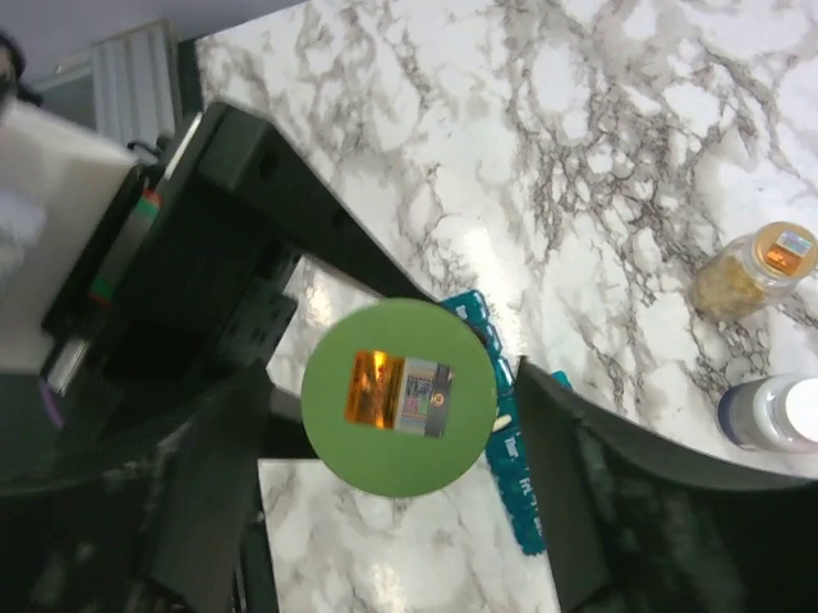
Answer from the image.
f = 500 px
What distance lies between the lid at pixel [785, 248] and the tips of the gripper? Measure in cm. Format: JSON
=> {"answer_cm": 29.6}
